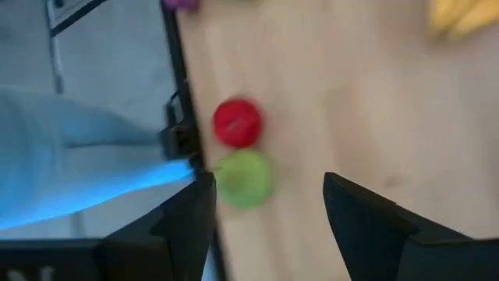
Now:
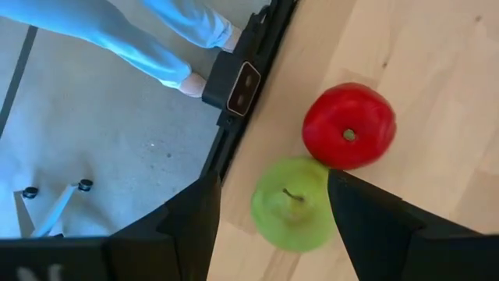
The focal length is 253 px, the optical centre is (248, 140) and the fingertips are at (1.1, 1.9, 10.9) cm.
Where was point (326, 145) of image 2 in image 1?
[237, 139]
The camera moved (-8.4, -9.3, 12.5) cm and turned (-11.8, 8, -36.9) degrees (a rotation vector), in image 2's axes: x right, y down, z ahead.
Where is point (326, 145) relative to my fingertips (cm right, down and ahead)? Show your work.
Match in image 1: (237, 139)
Lens distortion: small
Without the rotation = (237, 139) rotated by (11.8, -8, 36.9) degrees = (222, 71)
Disparity in x = 222 - 326 = -104 px
Pixels from centre = 222 - 248 = -26 px
Depth = (focal length * move right - pixels from centre * move ahead) / disparity = (253 * (-8.4) - (-26) * 12.5) / (-104) = (-2125.2 - (-325)) / (-104) = -1800.2 / (-104) = 17.3 cm
Right of the camera = (x - centre x) * depth / focal length = (326 - 248) * 17.3 / 253 = 5.3 cm
Down from the camera = (y - centre y) * depth / focal length = (145 - 140) * 17.3 / 253 = 0.3 cm
From the fingertips = (right, down, depth) - fingertips = (5.3, 0.3, 17.3) - (1.1, 1.9, 10.9) = (4.2, -1.6, 6.4) cm
Between the fingers? no
